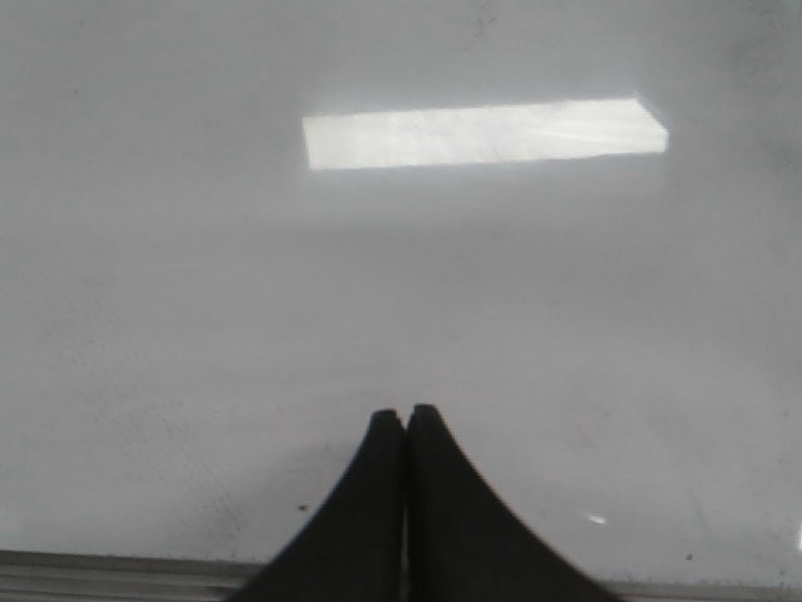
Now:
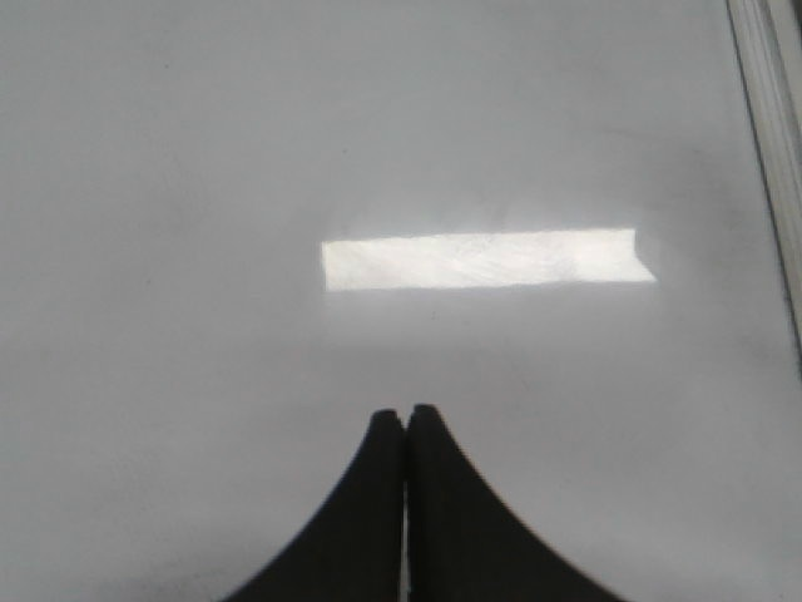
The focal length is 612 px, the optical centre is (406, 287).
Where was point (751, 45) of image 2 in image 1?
out of view
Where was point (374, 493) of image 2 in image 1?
on the gripper
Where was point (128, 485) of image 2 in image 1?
[69, 316]
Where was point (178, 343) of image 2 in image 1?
[113, 158]
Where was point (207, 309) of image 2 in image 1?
[144, 119]
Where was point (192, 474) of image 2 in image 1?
[140, 303]
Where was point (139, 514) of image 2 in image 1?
[85, 346]
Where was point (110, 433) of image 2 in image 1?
[44, 260]
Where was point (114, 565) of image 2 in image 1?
[61, 398]
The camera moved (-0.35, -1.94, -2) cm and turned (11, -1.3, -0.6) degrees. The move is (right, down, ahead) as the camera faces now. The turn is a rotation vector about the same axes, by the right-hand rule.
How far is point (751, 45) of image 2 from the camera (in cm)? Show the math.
In image 1: out of view, so can't triangulate
Depth by eye ≈ 19.6 cm
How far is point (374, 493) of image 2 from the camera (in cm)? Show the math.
In image 1: it moves with the camera, so can't triangulate
Depth by eye ≈ 8.3 cm
